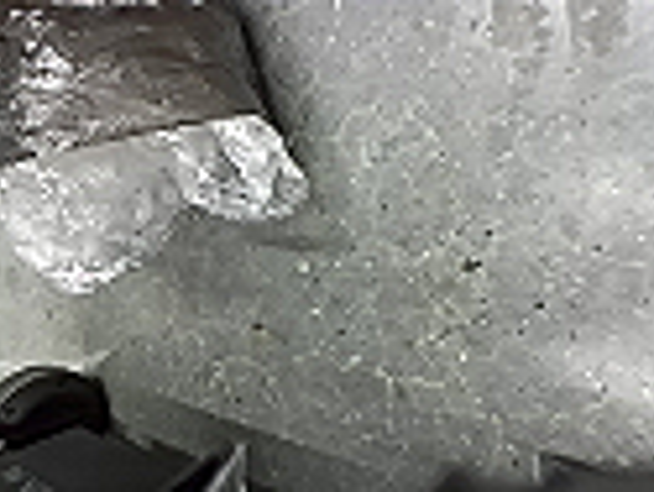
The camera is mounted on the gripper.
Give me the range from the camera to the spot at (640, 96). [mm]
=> 233 millimeters
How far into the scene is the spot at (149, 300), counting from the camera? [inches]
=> 20.2 inches
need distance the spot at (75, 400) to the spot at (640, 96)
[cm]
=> 60.3 centimeters
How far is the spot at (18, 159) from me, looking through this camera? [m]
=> 0.315 meters
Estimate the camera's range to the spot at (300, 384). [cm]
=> 39.0 centimeters
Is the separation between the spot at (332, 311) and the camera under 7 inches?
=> No
